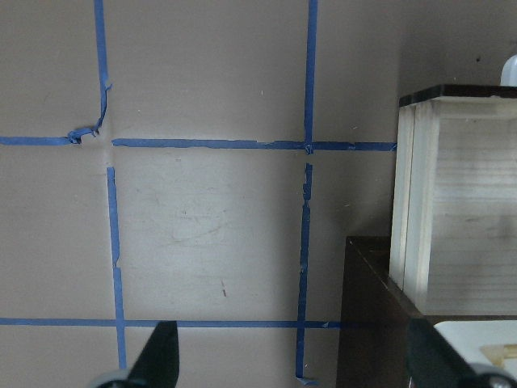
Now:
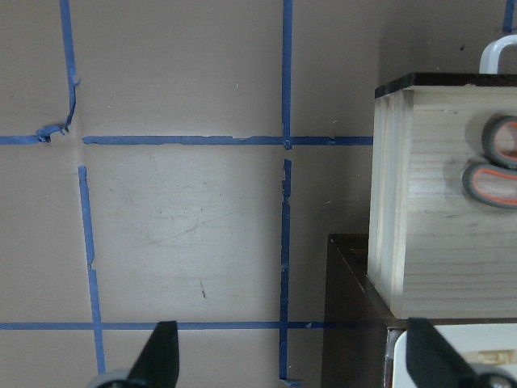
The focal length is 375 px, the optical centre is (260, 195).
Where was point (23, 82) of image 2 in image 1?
[57, 86]
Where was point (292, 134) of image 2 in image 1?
[313, 139]
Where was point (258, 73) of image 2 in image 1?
[283, 80]
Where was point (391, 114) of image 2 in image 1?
[417, 122]
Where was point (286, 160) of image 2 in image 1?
[307, 164]
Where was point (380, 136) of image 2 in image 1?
[404, 143]
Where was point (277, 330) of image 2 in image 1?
[295, 329]
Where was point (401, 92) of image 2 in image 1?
[428, 102]
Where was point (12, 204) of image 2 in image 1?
[42, 203]
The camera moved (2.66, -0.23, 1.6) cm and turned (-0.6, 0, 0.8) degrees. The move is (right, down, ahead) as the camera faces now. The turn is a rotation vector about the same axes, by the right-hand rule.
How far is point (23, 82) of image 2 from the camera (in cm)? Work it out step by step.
Match in image 1: (57, 86)
Lens distortion: small
Without the rotation = (57, 86) rotated by (0.6, 0, -0.8) degrees = (55, 85)
Shift in x = 55 - 23 = 32 px
Pixels from centre = 55 - 260 = -205 px
Depth = (focal length * move right - pixels from centre * move ahead) / shift = (375 * 2.66 - (-205) * 1.6) / 32 = (997.5 - (-328)) / 32 = 1325.5 / 32 = 41.4 cm
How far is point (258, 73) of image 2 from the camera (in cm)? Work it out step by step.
Match in image 1: (283, 80)
Lens distortion: small
Without the rotation = (283, 80) rotated by (0.6, 0, -0.8) degrees = (281, 75)
Shift in x = 281 - 258 = 23 px
Pixels from centre = 281 - 260 = 21 px
Depth = (focal length * move right - pixels from centre * move ahead) / shift = (375 * 2.66 - 21 * 1.6) / 23 = (997.5 - 33.6) / 23 = 963.9 / 23 = 41.9 cm
